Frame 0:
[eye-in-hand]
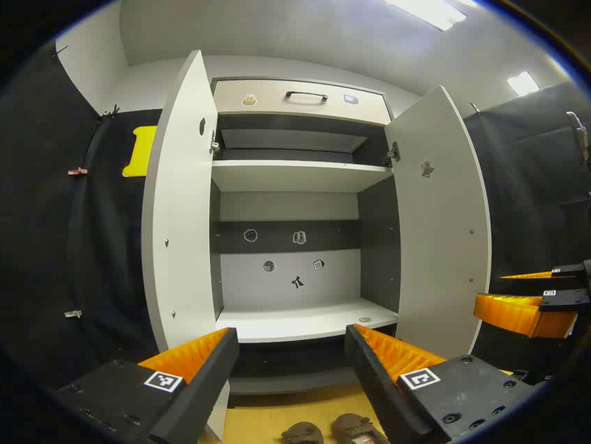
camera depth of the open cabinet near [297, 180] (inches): 25.2
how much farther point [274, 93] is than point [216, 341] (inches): 16.3
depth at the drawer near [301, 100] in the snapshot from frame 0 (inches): 21.4
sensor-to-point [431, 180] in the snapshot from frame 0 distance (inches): 15.9
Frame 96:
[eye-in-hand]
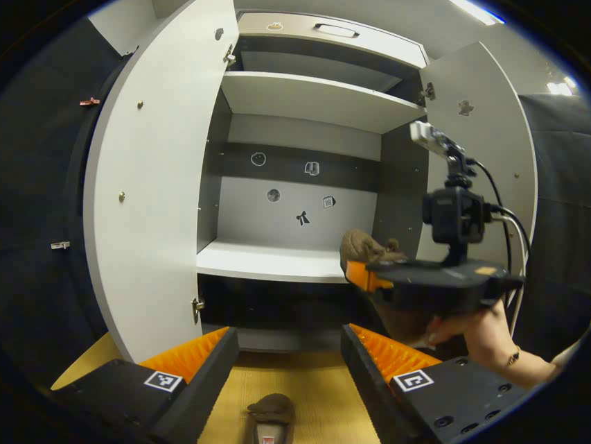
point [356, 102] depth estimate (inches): 17.9
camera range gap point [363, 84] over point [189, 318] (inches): 9.9
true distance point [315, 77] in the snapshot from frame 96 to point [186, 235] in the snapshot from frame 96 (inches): 26.3
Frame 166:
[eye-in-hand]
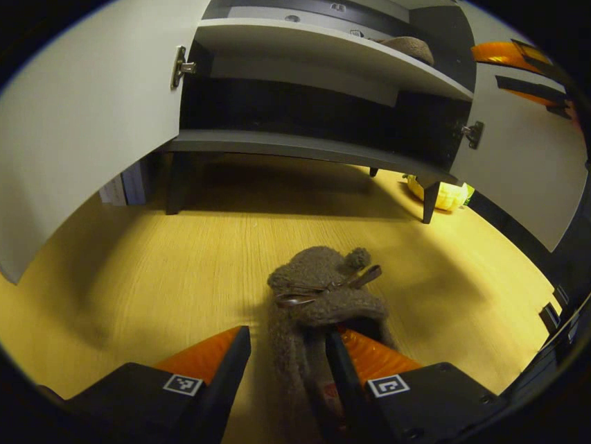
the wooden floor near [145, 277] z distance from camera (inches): 7.6
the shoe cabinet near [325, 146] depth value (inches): 11.0
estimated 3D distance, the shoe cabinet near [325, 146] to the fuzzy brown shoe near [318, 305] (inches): 9.1
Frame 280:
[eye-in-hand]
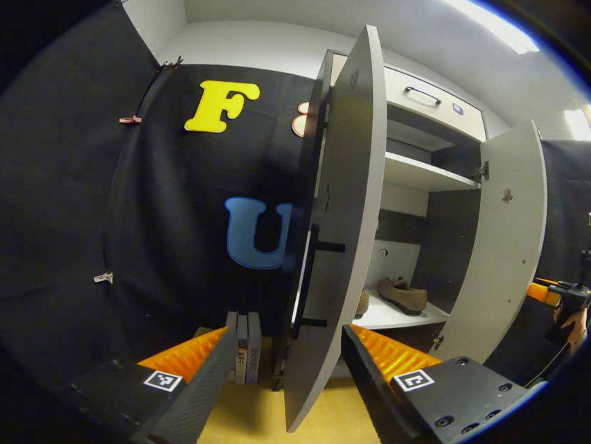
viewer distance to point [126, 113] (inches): 24.8
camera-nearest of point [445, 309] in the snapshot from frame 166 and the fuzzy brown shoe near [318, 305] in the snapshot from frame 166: fuzzy brown shoe near [318, 305] in the snapshot from frame 166
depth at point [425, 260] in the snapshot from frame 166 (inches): 11.7
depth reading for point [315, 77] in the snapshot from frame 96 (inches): 22.9
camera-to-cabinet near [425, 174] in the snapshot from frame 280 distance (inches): 20.3
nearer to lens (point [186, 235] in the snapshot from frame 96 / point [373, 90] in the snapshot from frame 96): point [186, 235] in the snapshot from frame 96
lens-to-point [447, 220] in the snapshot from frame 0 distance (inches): 14.1
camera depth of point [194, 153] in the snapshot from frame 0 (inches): 13.3
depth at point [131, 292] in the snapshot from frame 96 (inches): 6.5
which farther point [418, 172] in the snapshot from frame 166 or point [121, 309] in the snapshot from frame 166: point [418, 172] in the snapshot from frame 166
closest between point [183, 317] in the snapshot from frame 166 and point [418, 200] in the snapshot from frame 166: point [183, 317] in the snapshot from frame 166
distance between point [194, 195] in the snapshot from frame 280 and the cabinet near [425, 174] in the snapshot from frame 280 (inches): 33.3
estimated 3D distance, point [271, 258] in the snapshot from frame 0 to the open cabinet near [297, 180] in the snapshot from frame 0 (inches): 11.5
